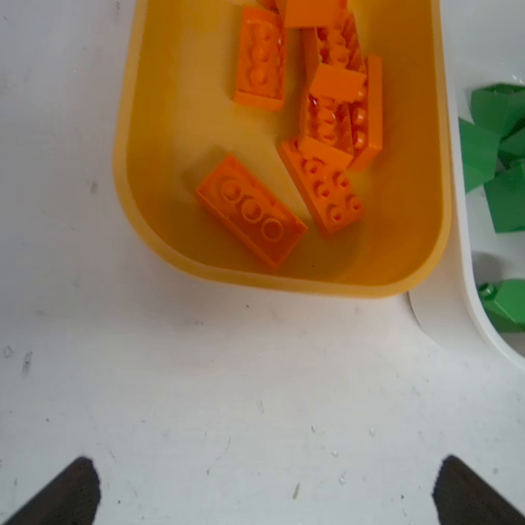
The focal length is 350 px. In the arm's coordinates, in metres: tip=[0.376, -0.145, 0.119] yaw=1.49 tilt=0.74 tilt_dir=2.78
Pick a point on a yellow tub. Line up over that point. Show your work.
Yellow tub: at (180, 124)
Going straight down, the gripper lands at: (212, 416)
Error right in the image ~ -0.025 m
Error up in the image ~ 0.163 m
Image right, in the arm's axes = (cos(yaw), sin(yaw)) = (cos(1.49), sin(1.49)) = (0.081, 0.997)
Image up, in the arm's axes = (-sin(yaw), cos(yaw)) = (-0.997, 0.081)
Move = error right * image right + error up * image up = -0.025 * (0.081, 0.997) + 0.163 * (-0.997, 0.081) = (-0.165, -0.012) m
New position = tip + move = (0.376, -0.145) + (-0.165, -0.012) = (0.211, -0.157) m
Length of the move = sqrt((-0.165)**2 + (-0.012)**2) = 0.165 m
Lined up before moving (within 0.02 m)? 0.165 >= 0.02, so no
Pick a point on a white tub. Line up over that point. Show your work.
White tub: at (524, 33)
Going straight down, the gripper lands at: (212, 416)
Error right in the image ~ 0.221 m
Error up in the image ~ 0.253 m
Image right, in the arm's axes = (cos(yaw), sin(yaw)) = (cos(1.49), sin(1.49)) = (0.081, 0.997)
Image up, in the arm's axes = (-sin(yaw), cos(yaw)) = (-0.997, 0.081)
Move = error right * image right + error up * image up = 0.221 * (0.081, 0.997) + 0.253 * (-0.997, 0.081) = (-0.234, 0.241) m
New position = tip + move = (0.376, -0.145) + (-0.234, 0.241) = (0.142, 0.096) m
Length of the move = sqrt((-0.234)**2 + 0.241**2) = 0.336 m
Lined up before moving (within 0.02 m)? 0.336 >= 0.02, so no
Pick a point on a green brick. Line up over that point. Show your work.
Green brick: at (524, 194)
Going straight down, the gripper lands at: (212, 416)
Error right in the image ~ 0.203 m
Error up in the image ~ 0.131 m
Image right, in the arm's axes = (cos(yaw), sin(yaw)) = (cos(1.49), sin(1.49)) = (0.081, 0.997)
Image up, in the arm's axes = (-sin(yaw), cos(yaw)) = (-0.997, 0.081)
Move = error right * image right + error up * image up = 0.203 * (0.081, 0.997) + 0.131 * (-0.997, 0.081) = (-0.114, 0.213) m
New position = tip + move = (0.376, -0.145) + (-0.114, 0.213) = (0.262, 0.068) m
Length of the move = sqrt((-0.114)**2 + 0.213**2) = 0.242 m
Lined up before moving (within 0.02 m)? 0.242 >= 0.02, so no
